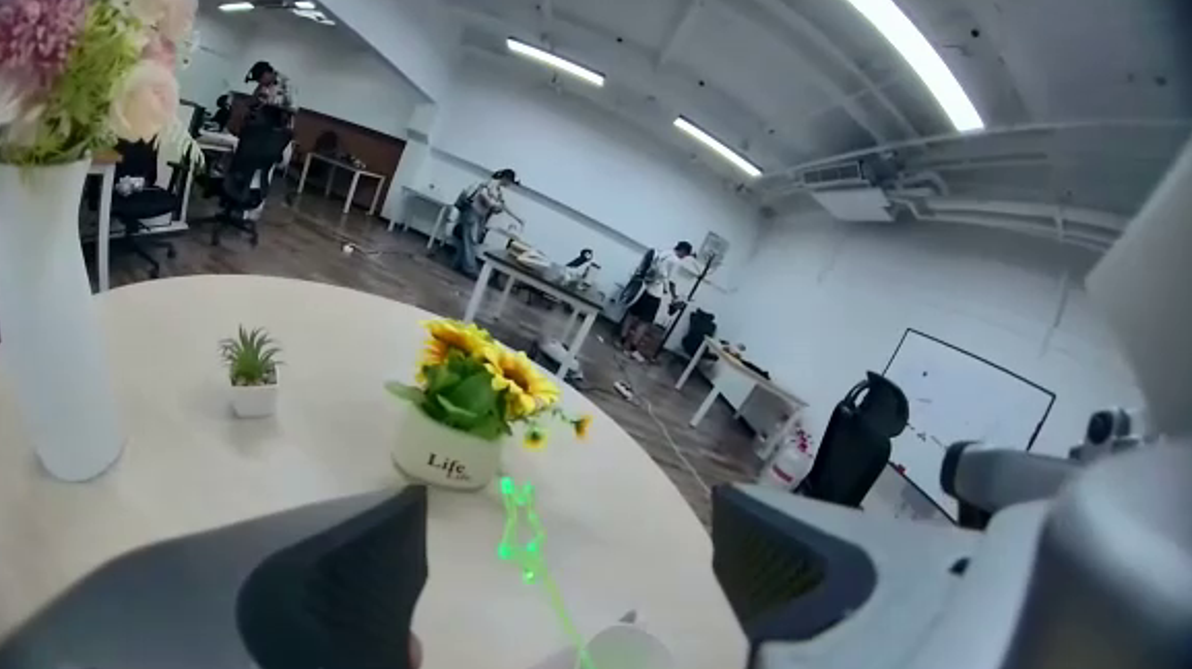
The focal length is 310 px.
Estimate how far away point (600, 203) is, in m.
4.407
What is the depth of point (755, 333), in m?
3.895
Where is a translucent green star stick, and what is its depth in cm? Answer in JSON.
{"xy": [527, 558], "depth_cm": 27.5}
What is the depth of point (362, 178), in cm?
410.3
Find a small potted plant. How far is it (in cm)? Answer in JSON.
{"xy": [478, 389], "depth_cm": 29.1}
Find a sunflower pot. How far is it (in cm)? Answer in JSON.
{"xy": [430, 453], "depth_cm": 29.0}
